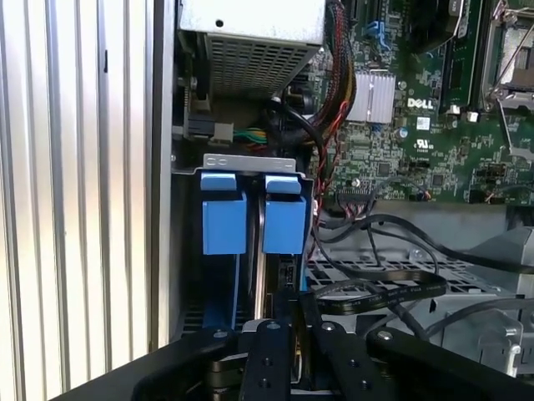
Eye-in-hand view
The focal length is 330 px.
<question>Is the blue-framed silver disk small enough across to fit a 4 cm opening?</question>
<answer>yes</answer>
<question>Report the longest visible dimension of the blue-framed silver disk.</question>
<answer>3.8 cm</answer>
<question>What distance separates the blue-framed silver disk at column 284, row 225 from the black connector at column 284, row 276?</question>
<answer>2.9 cm</answer>
